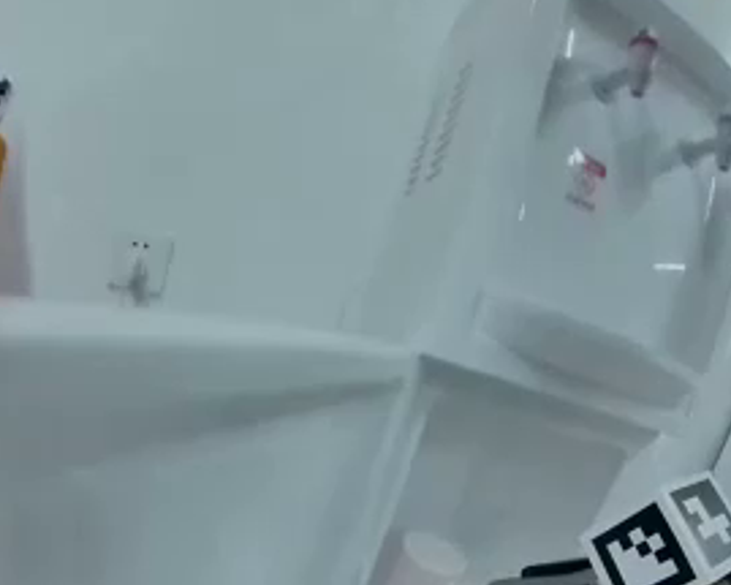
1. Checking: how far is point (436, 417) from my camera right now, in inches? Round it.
12
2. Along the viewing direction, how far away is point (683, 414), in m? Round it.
0.31
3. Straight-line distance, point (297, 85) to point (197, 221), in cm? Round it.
25
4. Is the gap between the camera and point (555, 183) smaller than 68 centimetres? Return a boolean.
true
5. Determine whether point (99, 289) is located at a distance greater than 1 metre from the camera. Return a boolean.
false
